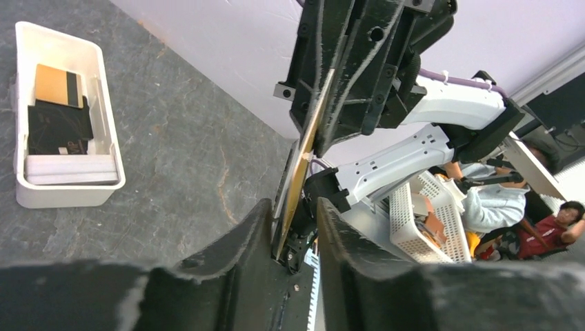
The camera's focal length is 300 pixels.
Tell me the distance between the camera and the tan card at (55, 84).
approx. 43.8cm

If you measured straight from the white tray at (69, 193) to the tan card at (55, 84) with a ruler, what would you get?
approx. 21.5cm

Tell me if the white tray at (69, 193) is farther away than the black card at (58, 127). Return a boolean.
false

Find the depth of point (208, 23).
approx. 69.4cm

